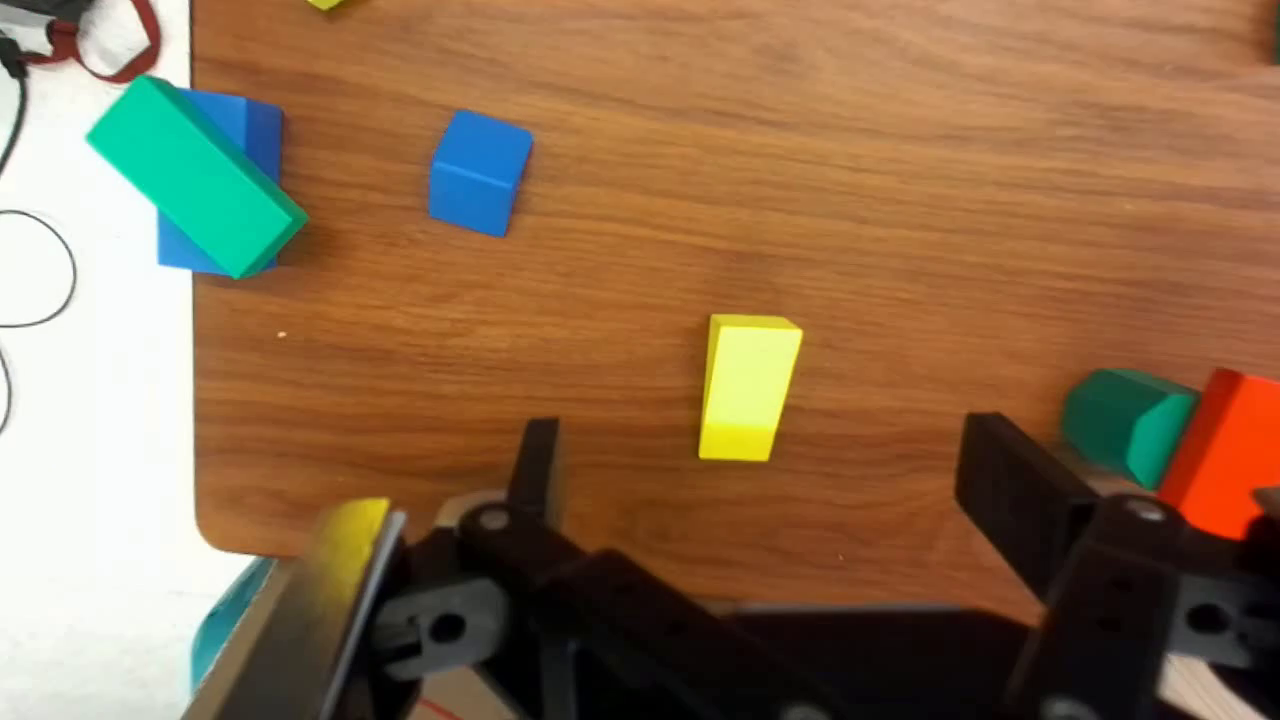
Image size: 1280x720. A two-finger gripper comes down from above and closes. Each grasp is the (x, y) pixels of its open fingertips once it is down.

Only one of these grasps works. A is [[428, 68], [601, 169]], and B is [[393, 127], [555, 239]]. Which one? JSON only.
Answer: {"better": "B", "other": "slips"}

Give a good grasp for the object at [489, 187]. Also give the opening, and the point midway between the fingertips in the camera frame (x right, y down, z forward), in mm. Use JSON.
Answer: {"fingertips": [[412, 152], [549, 200]], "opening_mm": 53, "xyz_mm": [-59, -69, 272]}

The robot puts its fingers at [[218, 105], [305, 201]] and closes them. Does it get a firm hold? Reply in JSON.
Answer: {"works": false, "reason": "too_narrow"}

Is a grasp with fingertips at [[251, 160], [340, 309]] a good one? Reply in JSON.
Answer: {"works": false, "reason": "finger_hits_object"}

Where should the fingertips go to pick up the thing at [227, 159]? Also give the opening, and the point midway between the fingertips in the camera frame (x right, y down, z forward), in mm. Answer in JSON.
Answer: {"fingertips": [[156, 228], [317, 78]], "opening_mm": 81, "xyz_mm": [-142, -72, 256]}

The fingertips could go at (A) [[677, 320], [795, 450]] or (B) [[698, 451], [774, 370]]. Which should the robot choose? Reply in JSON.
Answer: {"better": "A", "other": "finger_hits_object"}

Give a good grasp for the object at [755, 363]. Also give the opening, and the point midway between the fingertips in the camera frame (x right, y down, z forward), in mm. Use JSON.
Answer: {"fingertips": [[675, 376], [802, 392]], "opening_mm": 51, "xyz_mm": [38, 9, 291]}

